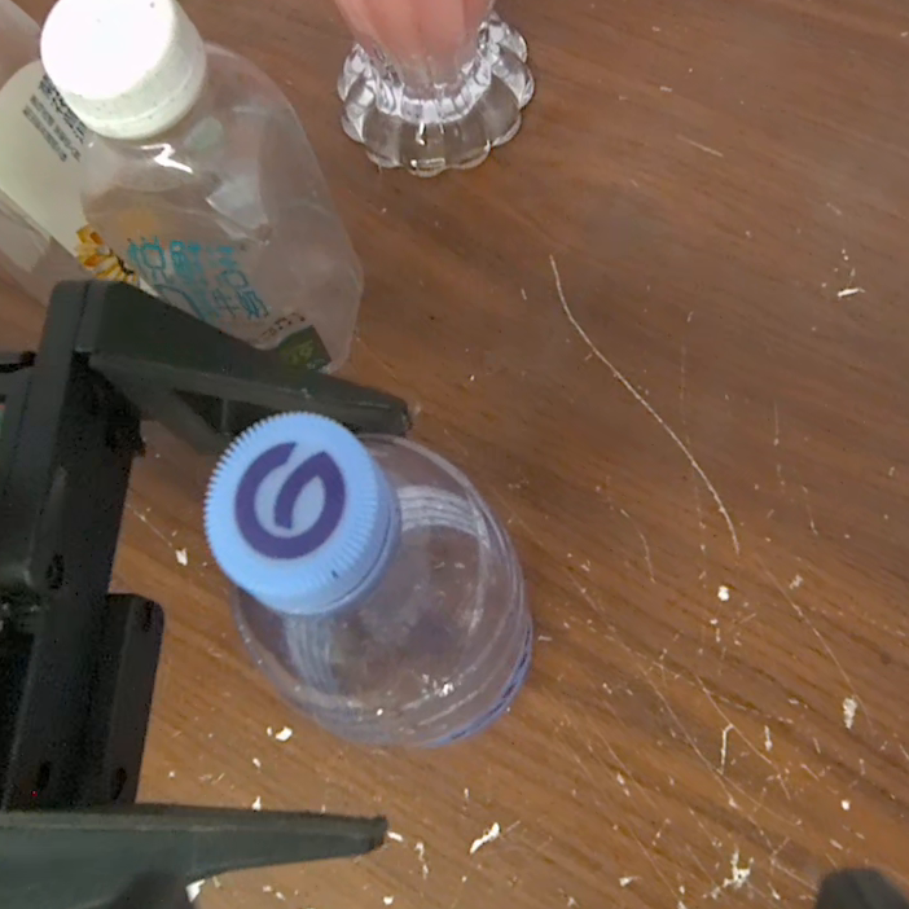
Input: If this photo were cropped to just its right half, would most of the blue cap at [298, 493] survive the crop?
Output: no
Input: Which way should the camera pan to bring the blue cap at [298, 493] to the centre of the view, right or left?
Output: left
